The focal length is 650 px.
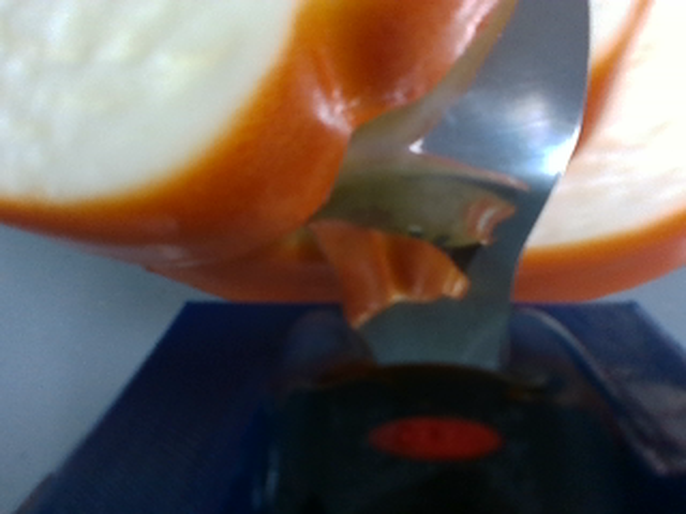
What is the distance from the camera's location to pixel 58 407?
0.134m

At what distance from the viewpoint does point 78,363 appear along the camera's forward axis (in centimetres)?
13.8

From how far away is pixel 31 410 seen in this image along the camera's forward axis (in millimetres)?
135

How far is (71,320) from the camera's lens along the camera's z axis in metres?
0.141

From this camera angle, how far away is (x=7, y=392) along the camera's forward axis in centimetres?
13.6

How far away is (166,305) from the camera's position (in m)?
0.141

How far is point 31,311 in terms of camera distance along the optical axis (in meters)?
0.143

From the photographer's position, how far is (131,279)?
144 mm

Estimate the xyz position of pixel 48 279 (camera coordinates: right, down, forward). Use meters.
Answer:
(-0.067, 0.005, 0.145)

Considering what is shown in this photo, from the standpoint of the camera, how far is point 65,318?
0.142 meters
